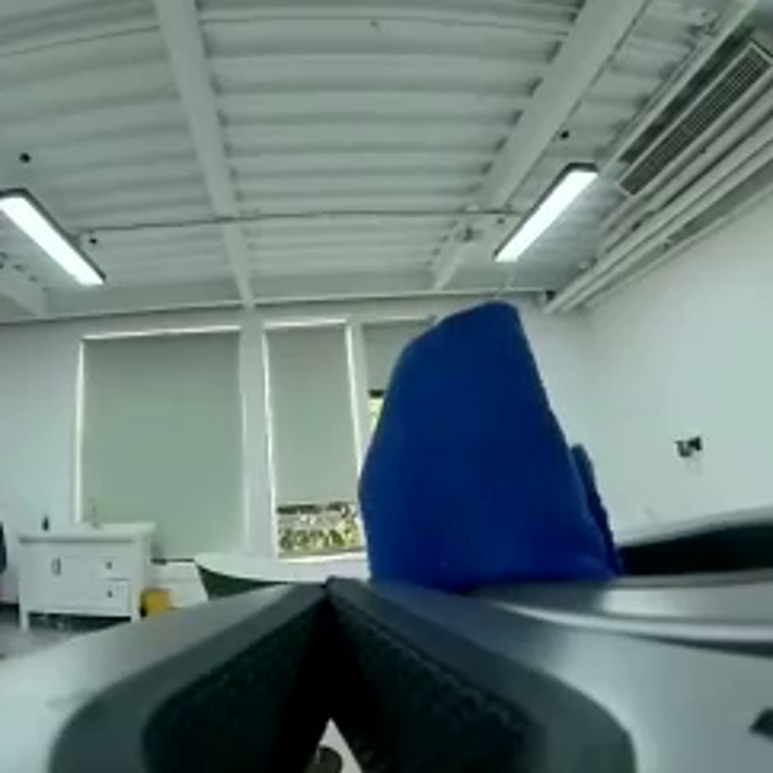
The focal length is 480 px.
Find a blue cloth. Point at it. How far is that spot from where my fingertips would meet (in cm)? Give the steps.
Where the fingertips would meet: at (356, 567), depth: about 11.0 cm
Blue cloth: at (477, 493), depth: about 10.4 cm
Forward = object depth - fingertip depth = 10.4 - 11.0 = -0.6 cm
Right of the fingertips: about 2.7 cm
Down from the fingertips: about -2.0 cm
Distance = sqrt(forward^2 + right^2 + down^2) = sqrt((-0.6)^2 + 2.7^2 + (-2.0)^2) = 3.4 cm
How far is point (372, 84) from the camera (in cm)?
217.2
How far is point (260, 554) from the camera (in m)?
3.896
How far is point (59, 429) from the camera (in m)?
3.866
